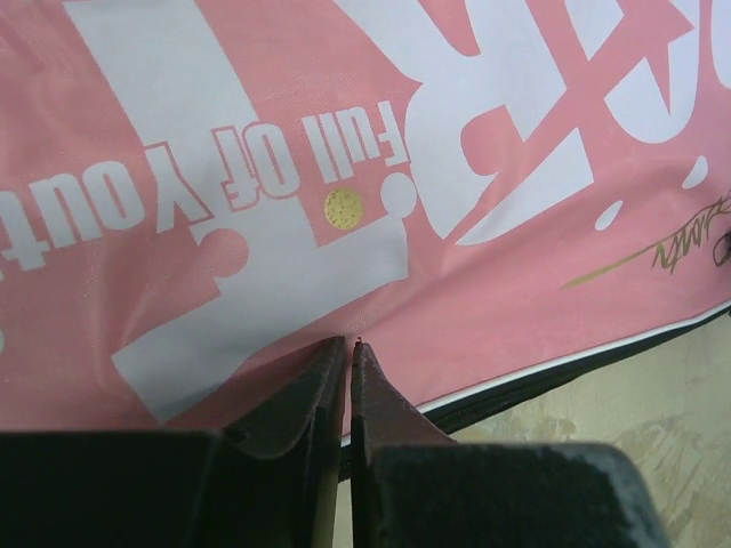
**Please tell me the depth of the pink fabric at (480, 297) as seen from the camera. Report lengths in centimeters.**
17.0 cm

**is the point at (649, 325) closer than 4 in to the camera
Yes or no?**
No

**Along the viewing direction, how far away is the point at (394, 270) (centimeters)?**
14.3 cm

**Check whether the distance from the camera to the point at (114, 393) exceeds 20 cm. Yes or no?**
No

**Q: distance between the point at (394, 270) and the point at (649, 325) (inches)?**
6.3 in

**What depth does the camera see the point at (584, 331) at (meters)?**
0.203 m

